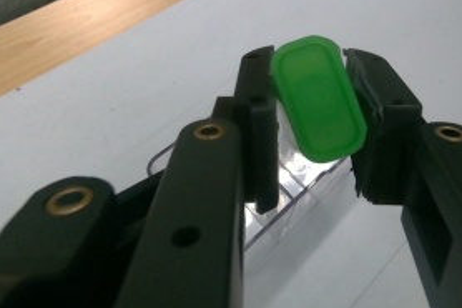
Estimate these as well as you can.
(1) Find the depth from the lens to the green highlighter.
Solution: Around 92mm.
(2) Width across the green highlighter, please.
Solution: That'd be about 18mm.
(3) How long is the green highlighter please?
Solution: Looks like 32mm.
